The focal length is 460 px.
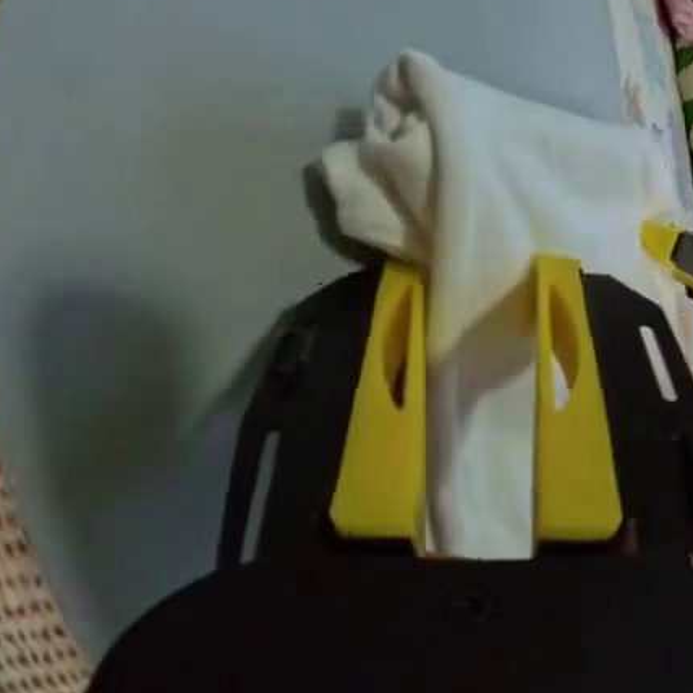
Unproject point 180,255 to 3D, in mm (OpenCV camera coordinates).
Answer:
(-48, -24, 126)

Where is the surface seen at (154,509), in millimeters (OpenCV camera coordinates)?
(-56, 47, 127)

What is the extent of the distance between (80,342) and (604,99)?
15.46 inches

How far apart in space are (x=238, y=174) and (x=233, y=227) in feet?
0.053

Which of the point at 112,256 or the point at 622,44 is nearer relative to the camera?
the point at 112,256

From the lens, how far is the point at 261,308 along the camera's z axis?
14.3cm

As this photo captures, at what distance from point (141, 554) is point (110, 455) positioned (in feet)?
0.100

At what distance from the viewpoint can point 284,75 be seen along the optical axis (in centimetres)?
13.5

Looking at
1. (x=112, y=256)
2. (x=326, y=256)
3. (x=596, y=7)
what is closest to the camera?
(x=112, y=256)

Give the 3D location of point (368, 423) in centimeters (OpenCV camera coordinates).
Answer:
(0.4, 1.4, 8.2)

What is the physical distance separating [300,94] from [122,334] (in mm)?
93

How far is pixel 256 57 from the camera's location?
12.8 centimetres

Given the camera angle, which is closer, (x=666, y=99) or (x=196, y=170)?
(x=196, y=170)

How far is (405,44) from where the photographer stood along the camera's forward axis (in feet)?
0.533

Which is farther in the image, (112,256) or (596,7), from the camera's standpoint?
(596,7)

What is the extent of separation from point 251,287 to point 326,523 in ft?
0.282

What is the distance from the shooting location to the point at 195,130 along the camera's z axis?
122 mm

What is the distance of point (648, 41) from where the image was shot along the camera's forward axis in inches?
16.24

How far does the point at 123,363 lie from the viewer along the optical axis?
0.392 ft

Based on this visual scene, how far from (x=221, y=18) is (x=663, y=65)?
0.684m

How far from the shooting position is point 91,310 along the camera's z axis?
11.3 cm

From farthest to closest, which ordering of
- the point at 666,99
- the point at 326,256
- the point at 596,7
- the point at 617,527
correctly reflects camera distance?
the point at 666,99
the point at 596,7
the point at 326,256
the point at 617,527

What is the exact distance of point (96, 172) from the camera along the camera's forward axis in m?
0.108
